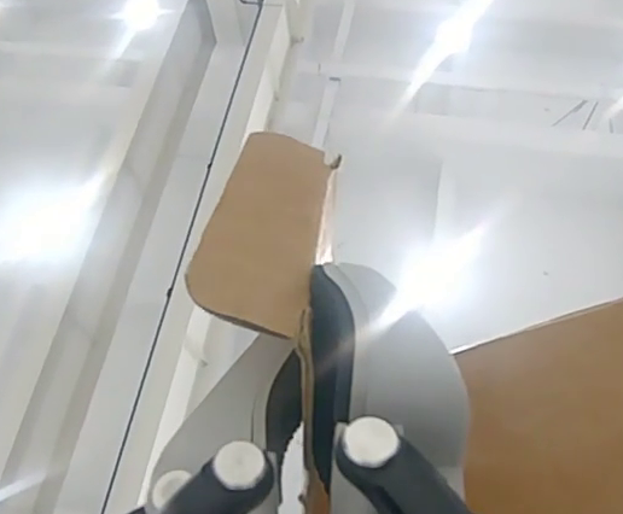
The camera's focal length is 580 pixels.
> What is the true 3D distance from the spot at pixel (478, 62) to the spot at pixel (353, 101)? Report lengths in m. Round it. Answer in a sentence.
The direct distance between the spot at pixel (478, 62) and the spot at pixel (353, 101) works out to 1.0 meters.
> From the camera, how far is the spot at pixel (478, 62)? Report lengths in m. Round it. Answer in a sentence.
The camera's distance to the spot at pixel (478, 62) comes out to 4.9 meters.
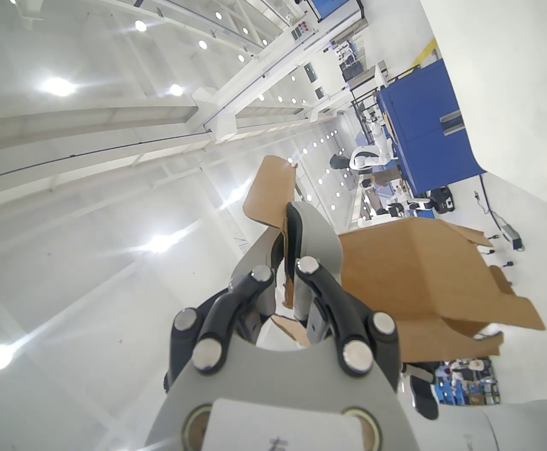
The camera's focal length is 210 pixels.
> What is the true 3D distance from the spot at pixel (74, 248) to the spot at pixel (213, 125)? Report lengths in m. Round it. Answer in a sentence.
The direct distance between the spot at pixel (74, 248) and the spot at pixel (213, 125) works out to 3.6 meters.
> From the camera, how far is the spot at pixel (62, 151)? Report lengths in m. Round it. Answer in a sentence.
The camera's distance to the spot at pixel (62, 151) comes out to 2.9 meters.
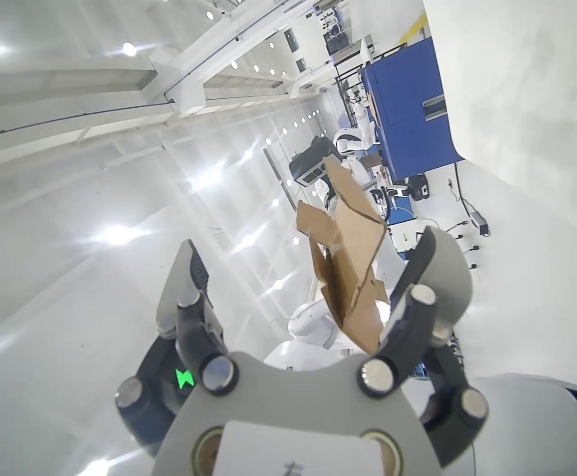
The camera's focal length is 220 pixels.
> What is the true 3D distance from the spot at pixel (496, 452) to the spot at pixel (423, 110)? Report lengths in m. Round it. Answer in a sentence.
The direct distance between the spot at pixel (496, 452) and the spot at pixel (423, 110) works out to 1.2 meters.
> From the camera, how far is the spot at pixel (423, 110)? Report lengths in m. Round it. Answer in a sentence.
The camera's distance to the spot at pixel (423, 110) comes out to 1.1 meters.
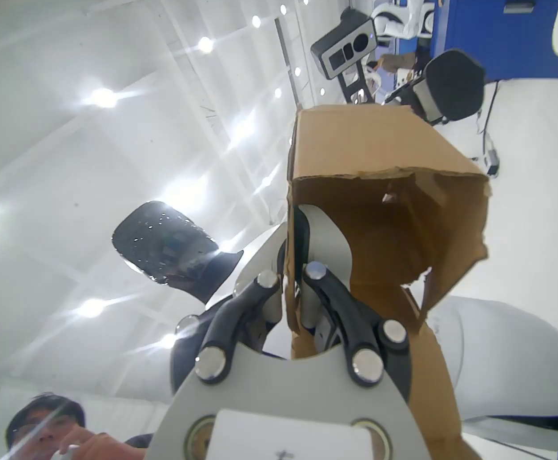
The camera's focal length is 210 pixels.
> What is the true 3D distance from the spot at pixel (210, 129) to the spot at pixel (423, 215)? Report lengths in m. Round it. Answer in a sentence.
The direct distance between the spot at pixel (210, 129) and the spot at pixel (423, 215) works out to 4.7 meters.
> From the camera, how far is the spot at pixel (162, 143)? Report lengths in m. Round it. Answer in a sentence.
The camera's distance to the spot at pixel (162, 143) comes out to 3.6 meters.
